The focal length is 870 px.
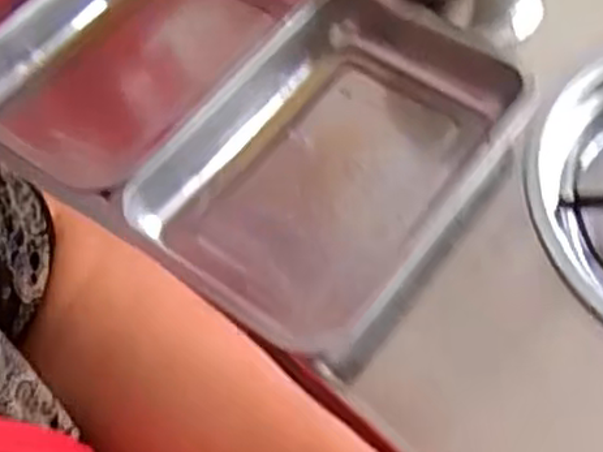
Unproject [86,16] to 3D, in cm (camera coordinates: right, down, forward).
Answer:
(-21.5, -21.0, 86.6)

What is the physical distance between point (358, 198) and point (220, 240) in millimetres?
117

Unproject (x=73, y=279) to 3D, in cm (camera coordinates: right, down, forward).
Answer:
(-9.4, 2.2, 35.6)

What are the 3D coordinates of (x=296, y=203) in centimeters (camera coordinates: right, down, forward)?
(-0.4, -1.8, 71.0)

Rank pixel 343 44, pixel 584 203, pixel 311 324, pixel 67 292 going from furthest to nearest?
1. pixel 343 44
2. pixel 584 203
3. pixel 311 324
4. pixel 67 292

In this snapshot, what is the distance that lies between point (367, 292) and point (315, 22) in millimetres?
267

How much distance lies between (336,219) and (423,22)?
0.203m

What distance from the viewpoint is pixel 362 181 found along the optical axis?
2.351ft

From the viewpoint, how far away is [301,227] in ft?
2.300

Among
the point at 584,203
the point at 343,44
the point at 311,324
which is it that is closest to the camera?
the point at 311,324

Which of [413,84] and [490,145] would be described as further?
[413,84]

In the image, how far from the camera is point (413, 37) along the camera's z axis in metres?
0.777

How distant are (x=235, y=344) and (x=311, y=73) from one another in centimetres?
48.2

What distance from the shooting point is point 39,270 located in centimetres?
34.1

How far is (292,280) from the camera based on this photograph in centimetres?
67.3

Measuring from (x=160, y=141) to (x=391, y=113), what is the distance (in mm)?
203

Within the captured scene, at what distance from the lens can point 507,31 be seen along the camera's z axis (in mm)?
815

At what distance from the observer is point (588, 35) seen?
0.991 m

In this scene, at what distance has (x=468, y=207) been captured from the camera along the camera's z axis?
0.694 meters

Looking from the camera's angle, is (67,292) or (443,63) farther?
(443,63)

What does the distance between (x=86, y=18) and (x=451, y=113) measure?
380 millimetres

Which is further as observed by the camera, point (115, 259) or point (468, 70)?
point (468, 70)

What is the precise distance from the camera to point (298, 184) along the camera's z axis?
0.720m
